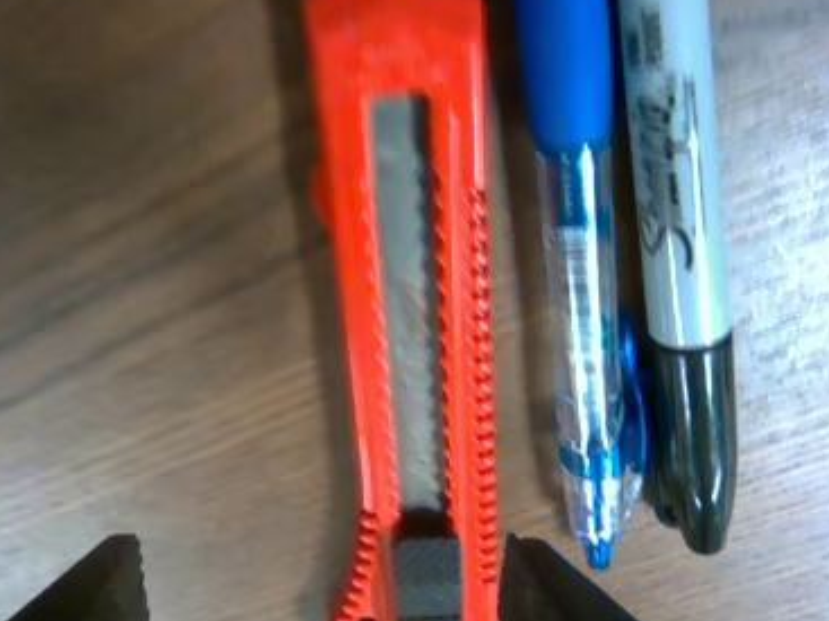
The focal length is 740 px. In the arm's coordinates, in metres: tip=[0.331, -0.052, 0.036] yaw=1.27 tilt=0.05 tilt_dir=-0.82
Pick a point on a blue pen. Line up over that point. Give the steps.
Blue pen: pixel (563, 3)
Spot straight below the gripper: (334, 373)
Error right in the image ≈ 0.030 m
Error up in the image ≈ 0.065 m
Image right, in the arm's axes = (cos(yaw), sin(yaw)) = (cos(1.27), sin(1.27)) = (0.296, 0.955)
Image up, in the arm's axes = (-sin(yaw), cos(yaw)) = (-0.955, 0.296)
Move = error right * image right + error up * image up = 0.030 * (0.296, 0.955) + 0.065 * (-0.955, 0.296) = (-0.053, 0.048) m
Goal = tip + move = (0.331, -0.052) + (-0.053, 0.048) = (0.278, -0.004) m
Distance to move = sqrt((-0.053)^2 + 0.048^2) = 0.072 m
Already lined up (within 0.02 m)? 0.072 >= 0.02, so no
